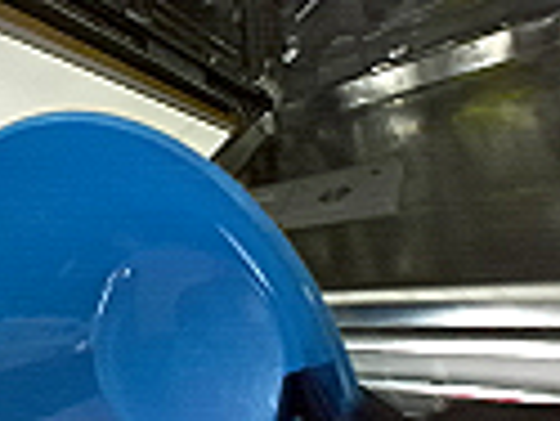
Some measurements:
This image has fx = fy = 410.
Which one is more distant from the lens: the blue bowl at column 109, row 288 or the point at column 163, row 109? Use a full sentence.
Looking at the blue bowl at column 109, row 288 and the point at column 163, row 109, the one further back is the point at column 163, row 109.
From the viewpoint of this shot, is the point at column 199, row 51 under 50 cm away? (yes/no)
no
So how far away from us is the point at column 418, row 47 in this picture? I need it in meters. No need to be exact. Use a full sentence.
From the viewpoint of this photo, the point at column 418, row 47 is 0.73 m away.
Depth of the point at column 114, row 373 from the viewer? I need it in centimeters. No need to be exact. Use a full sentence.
The camera sees the point at column 114, row 373 at a depth of 20 cm.
